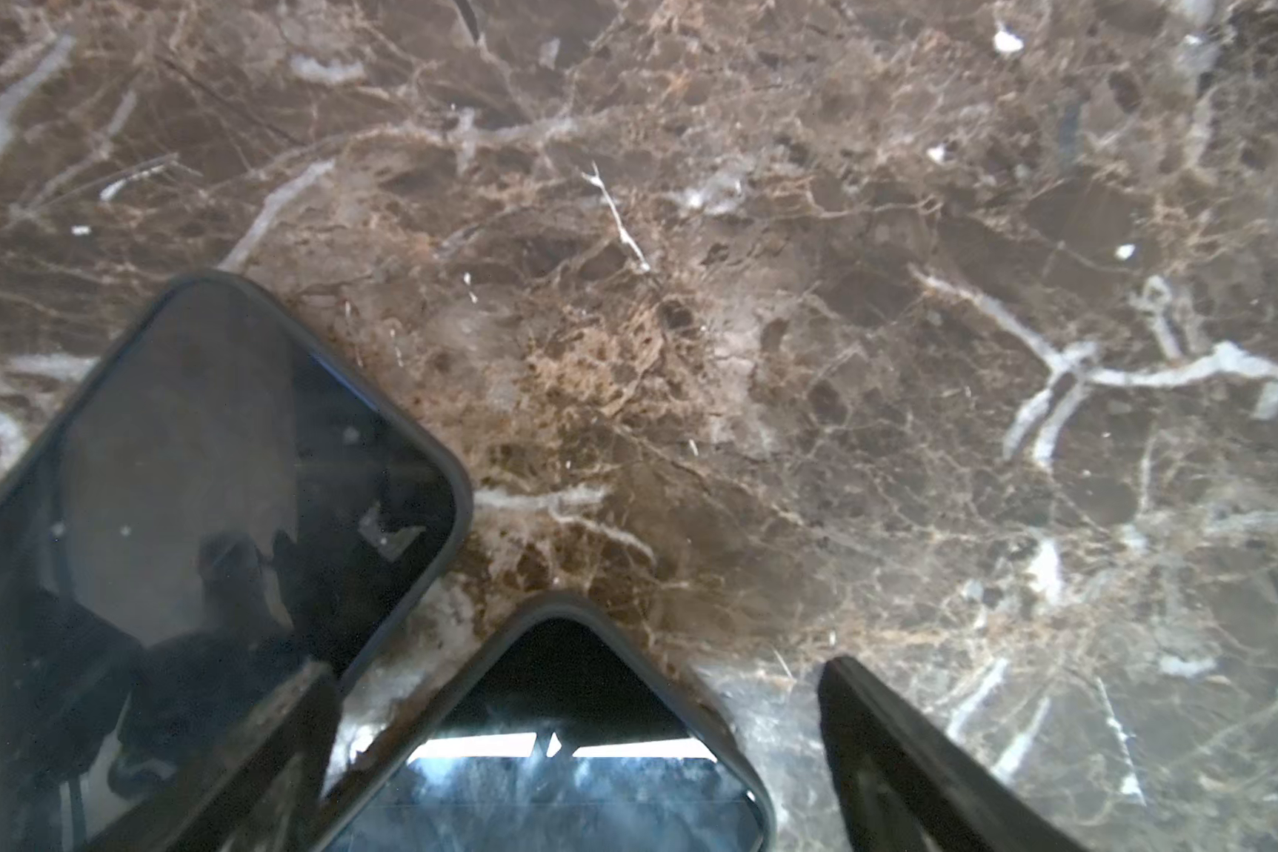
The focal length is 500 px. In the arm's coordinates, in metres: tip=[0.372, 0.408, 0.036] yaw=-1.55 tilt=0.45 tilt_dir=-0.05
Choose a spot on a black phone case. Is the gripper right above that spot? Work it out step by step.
Black phone case: at (306, 338)
Where the gripper would land: (572, 650)
Gap right in the picture ~ -0.053 m
Gap up in the picture ~ 0.063 m
Picture right, in the arm's axes = (cos(yaw), sin(yaw)) = (cos(-1.55), sin(-1.55)) = (0.021, -1.000)
Picture up, in the arm's axes = (-sin(yaw), cos(yaw)) = (1.000, 0.021)
Move = gap right * picture right + gap up * picture up = -0.053 * (0.021, -1.000) + 0.063 * (1.000, 0.021) = (0.062, 0.054) m
New position = tip + move = (0.372, 0.408) + (0.062, 0.054) = (0.434, 0.462) m
Distance to move = sqrt(0.062**2 + 0.054**2) = 0.082 m
Lined up (within 0.02 m)? 0.082 >= 0.02, so no
